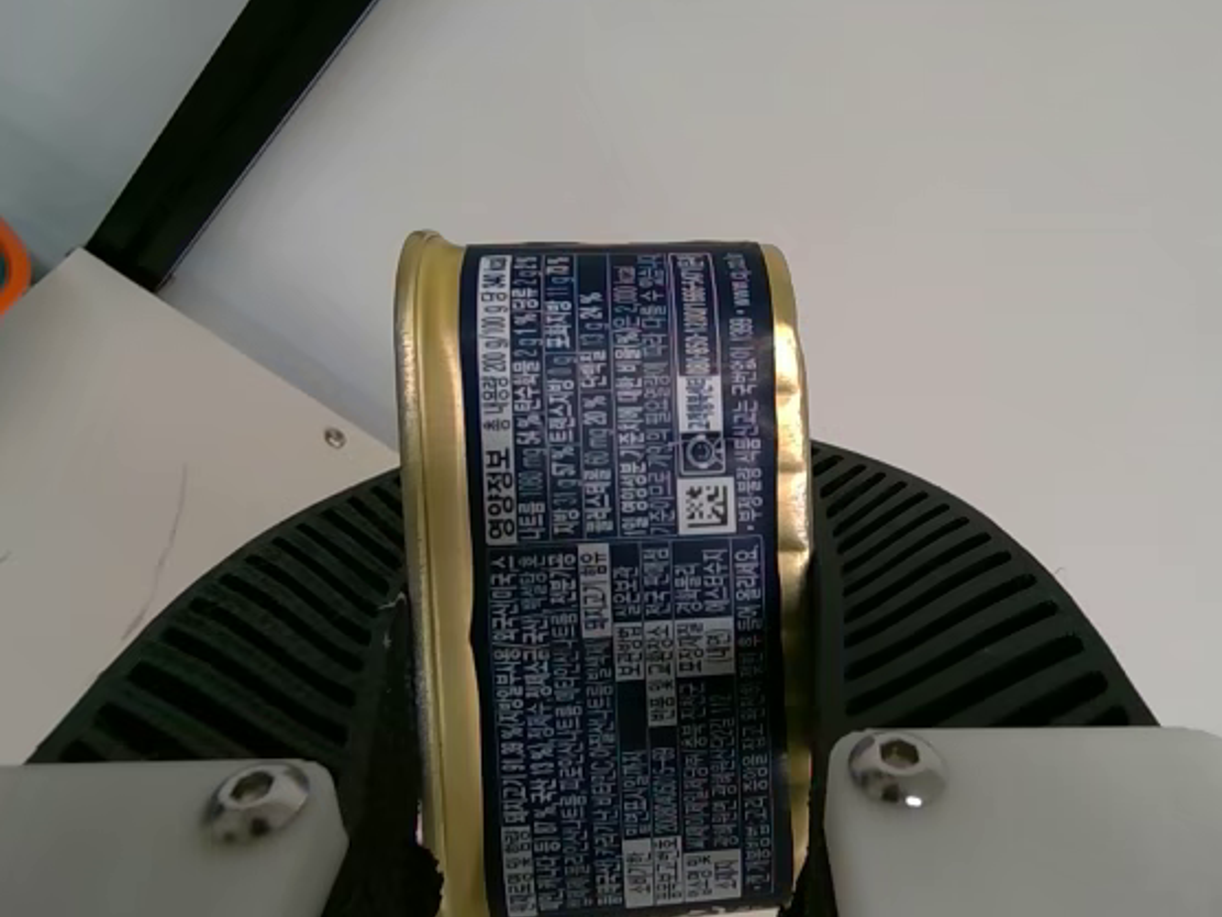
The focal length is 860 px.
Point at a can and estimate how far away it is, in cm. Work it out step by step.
Pixel: (634, 592)
Edge pixels: (414, 597), (806, 572)
Apparent size = √((806 − 414)² + (597 − 572)²) = 393 px
True size ≈ 4.6 cm
Distance from the camera = focal length × true size / apparent size = 860 × 4.6 / 393 = 10.1 cm
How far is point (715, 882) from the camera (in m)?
0.105
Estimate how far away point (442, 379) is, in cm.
9.8
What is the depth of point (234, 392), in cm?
49.1
